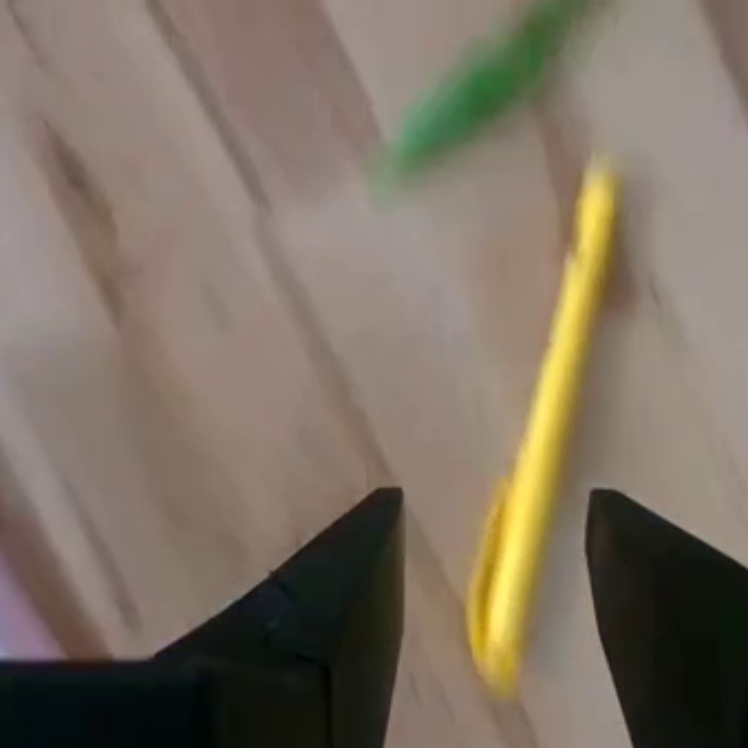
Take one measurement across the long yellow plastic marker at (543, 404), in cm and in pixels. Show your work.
Real size: about 14.1 cm
Endpoints: (483, 678), (598, 159)
Apparent size = sqrt((598 - 483)^2 + (678 - 159)^2) = 532 px
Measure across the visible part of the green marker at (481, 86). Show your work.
Real size: about 1.6 cm
Endpoints: (463, 61), (499, 111)
Apparent size = sqrt((499 - 463)^2 + (111 - 61)^2) = 62 px
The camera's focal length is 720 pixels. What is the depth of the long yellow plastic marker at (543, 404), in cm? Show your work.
Depth = focal length * real size / apparent size = 720 * 14.1 / 532 = 19.1 cm
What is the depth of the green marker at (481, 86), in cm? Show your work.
Depth = focal length * real size / apparent size = 720 * 1.6 / 62 = 18.6 cm
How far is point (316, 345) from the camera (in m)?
0.19
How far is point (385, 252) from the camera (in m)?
0.19
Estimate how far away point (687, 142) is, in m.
0.18
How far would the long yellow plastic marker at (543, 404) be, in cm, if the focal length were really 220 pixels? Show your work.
Depth = focal length * real size / apparent size = 220 * 14.1 / 532 = 5.8 cm
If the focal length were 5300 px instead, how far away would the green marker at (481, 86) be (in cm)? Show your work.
Depth = focal length * real size / apparent size = 5300 * 1.6 / 62 = 136.8 cm
